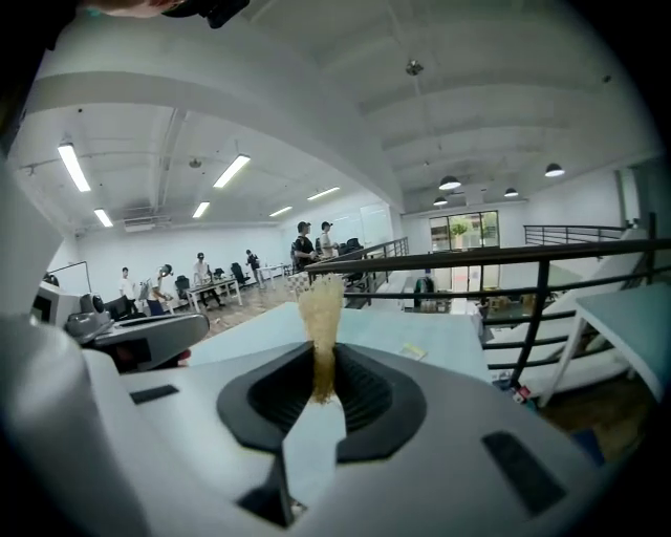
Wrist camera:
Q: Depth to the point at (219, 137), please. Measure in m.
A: Around 2.045 metres.
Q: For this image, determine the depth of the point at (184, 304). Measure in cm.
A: Around 371.1 centimetres.
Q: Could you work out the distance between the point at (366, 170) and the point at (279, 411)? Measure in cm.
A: Around 286.4 centimetres.
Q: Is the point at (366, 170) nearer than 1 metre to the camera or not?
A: No.
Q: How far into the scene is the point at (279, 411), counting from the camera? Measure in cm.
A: Around 6.4 centimetres.
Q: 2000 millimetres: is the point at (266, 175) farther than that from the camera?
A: Yes.
